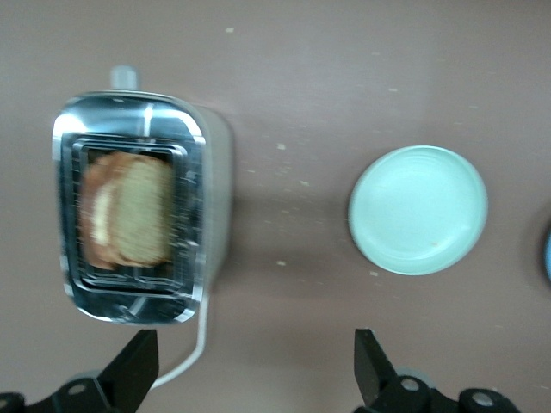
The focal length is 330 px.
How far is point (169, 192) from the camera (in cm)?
33.4
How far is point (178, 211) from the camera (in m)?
0.338
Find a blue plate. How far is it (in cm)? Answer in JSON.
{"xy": [417, 210], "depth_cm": 51.3}
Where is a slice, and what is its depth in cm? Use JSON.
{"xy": [125, 210], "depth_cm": 29.1}
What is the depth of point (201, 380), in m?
0.588
